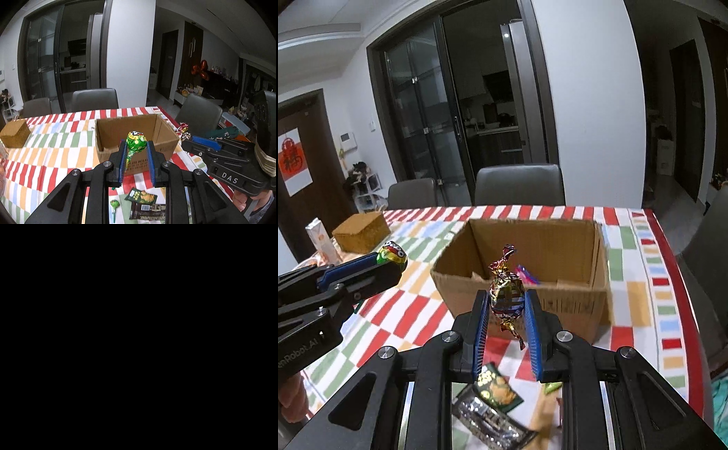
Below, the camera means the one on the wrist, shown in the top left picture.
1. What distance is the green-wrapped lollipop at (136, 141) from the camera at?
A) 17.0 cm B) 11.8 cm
B
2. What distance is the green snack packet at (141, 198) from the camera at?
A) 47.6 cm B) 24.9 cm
B
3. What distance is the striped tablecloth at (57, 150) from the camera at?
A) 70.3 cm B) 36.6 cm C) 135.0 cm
B
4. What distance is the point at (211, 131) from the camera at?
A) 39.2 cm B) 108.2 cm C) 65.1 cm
C
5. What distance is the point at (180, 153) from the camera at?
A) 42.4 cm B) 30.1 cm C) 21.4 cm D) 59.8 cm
A
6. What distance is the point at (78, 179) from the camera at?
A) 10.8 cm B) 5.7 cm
B
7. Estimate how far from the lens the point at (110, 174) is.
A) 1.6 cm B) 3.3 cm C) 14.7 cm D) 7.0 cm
D
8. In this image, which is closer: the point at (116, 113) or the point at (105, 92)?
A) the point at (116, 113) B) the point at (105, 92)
A
